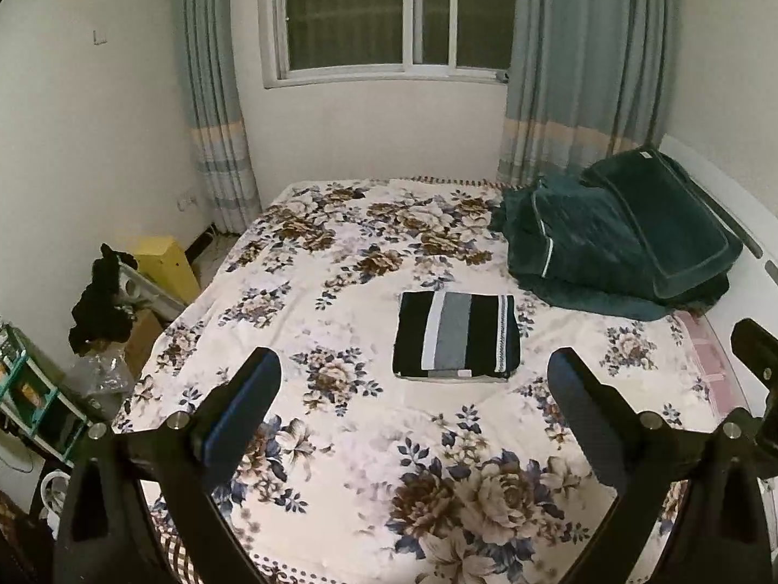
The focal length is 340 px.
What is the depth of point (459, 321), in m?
0.809
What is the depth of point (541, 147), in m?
1.607
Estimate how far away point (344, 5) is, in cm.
142.7
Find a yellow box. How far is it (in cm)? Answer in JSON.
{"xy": [161, 258], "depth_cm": 128.6}
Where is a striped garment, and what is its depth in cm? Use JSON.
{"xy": [450, 334], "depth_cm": 78.3}
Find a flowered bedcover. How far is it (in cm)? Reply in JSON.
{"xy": [372, 478], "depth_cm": 53.5}
